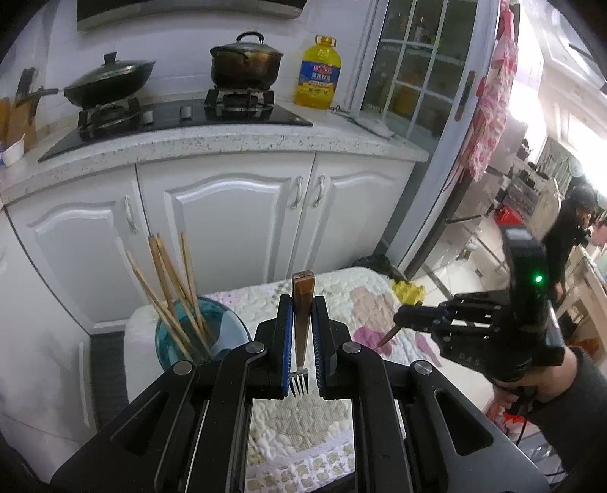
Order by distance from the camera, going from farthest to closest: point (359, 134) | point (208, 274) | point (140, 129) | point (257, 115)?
1. point (208, 274)
2. point (359, 134)
3. point (257, 115)
4. point (140, 129)

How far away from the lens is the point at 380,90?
0.872 meters

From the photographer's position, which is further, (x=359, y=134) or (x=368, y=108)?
(x=368, y=108)

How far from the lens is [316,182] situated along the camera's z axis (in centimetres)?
64.6

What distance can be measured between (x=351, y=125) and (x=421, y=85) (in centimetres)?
37.9

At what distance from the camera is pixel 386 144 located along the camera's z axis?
62.1 centimetres

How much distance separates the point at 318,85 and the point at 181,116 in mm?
616

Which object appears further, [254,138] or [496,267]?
[496,267]

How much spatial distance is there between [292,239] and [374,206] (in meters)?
0.339

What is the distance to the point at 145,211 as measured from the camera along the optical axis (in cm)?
47.1

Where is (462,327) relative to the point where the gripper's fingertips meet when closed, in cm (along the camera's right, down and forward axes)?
(14.0, 3.4, 2.7)

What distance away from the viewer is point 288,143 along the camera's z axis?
1.632ft

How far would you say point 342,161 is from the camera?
0.630m

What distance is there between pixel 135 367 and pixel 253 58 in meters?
0.784

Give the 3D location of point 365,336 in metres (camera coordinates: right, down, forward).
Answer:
(0.131, 0.177, 0.433)

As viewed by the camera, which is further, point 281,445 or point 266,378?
point 281,445

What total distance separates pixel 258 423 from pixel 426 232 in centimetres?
107.7

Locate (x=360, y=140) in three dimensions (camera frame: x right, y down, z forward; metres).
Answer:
(0.166, -0.294, 0.575)

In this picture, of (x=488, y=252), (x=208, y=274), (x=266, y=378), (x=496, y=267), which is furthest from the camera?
(x=488, y=252)

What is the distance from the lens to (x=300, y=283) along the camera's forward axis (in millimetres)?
113

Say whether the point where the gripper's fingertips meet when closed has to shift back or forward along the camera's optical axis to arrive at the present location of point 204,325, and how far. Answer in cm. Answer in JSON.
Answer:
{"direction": "forward", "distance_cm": 15.4}

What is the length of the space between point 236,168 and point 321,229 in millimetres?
386

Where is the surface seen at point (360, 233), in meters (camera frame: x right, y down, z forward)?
(0.243, -0.058, 0.924)

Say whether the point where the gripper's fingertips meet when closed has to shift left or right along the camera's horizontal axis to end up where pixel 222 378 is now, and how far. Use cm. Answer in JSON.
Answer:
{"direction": "left", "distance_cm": 2.3}

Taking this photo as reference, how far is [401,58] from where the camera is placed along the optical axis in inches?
27.33

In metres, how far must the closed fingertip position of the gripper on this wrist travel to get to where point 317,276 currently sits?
0.400

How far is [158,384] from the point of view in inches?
2.11
